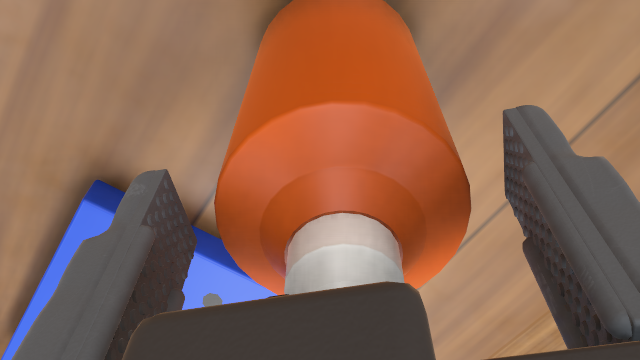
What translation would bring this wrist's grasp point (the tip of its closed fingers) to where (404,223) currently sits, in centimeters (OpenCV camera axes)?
(1.5, 1.1, -2.7)

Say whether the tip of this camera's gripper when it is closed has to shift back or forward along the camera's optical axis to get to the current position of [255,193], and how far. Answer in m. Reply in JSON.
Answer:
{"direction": "back", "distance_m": 0.022}

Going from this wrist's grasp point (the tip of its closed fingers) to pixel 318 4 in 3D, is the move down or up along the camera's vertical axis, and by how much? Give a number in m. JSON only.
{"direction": "up", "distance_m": 0.066}

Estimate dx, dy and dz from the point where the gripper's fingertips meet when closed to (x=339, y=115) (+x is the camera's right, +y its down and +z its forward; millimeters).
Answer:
(0, -15, -30)

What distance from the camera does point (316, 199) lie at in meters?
0.128

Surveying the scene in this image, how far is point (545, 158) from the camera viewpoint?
0.400ft

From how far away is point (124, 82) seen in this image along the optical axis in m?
0.249

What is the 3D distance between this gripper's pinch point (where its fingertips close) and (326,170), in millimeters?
29

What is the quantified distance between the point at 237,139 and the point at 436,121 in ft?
0.171

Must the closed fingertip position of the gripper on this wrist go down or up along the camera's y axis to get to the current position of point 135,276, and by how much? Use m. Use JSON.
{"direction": "down", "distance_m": 0.022}

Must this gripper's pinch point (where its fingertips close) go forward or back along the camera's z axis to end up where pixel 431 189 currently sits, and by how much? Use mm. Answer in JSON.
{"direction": "back", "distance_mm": 23}

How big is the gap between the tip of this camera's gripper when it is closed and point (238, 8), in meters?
0.110

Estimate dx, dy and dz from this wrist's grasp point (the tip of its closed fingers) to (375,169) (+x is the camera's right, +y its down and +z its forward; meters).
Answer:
(0.008, -0.003, -0.029)

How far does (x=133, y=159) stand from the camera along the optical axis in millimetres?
272

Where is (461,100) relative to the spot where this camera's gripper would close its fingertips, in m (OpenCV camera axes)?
(0.061, -0.037, 0.094)

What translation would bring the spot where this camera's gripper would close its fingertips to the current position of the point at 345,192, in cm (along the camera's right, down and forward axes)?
(0.1, 0.3, -3.1)

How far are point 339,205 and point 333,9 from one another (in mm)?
94

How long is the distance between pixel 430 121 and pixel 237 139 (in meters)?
0.050

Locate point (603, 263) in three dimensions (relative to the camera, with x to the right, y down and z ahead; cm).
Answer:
(4.9, 1.4, 9.3)

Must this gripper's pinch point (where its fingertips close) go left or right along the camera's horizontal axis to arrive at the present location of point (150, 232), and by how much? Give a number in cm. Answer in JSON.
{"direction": "left", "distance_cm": 4.7}
